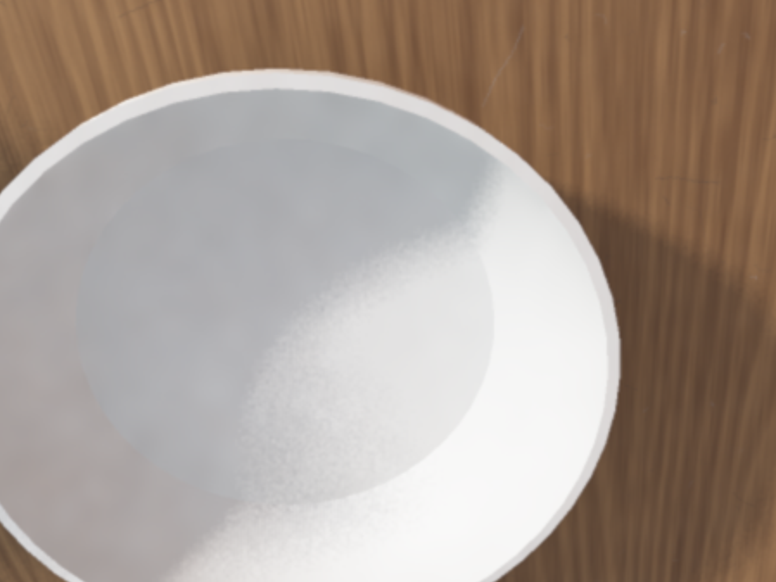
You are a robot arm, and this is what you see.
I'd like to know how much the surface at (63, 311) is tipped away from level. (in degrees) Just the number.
42
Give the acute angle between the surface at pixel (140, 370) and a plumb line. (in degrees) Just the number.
90
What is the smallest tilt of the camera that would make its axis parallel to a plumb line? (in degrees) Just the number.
27
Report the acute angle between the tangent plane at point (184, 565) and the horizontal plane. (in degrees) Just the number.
62
